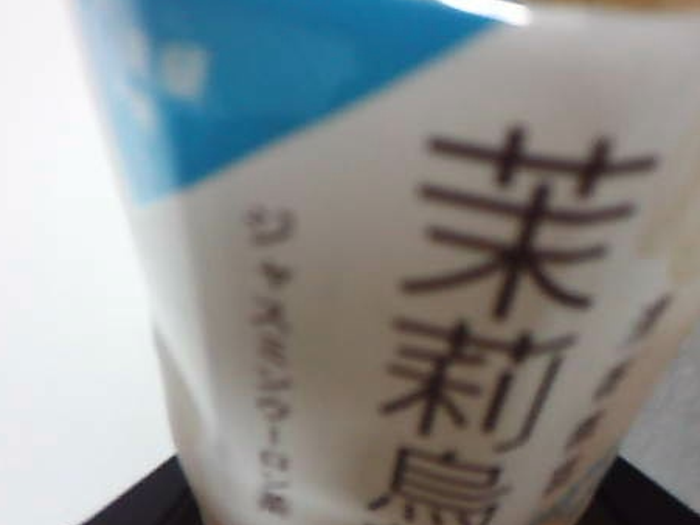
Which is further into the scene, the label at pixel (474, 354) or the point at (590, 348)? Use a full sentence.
Comparing the label at pixel (474, 354) with the point at (590, 348), the object at greater depth is the point at (590, 348).
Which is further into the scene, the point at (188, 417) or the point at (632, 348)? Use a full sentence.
Comparing the point at (188, 417) with the point at (632, 348), the object at greater depth is the point at (632, 348).
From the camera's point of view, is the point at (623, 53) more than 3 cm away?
yes
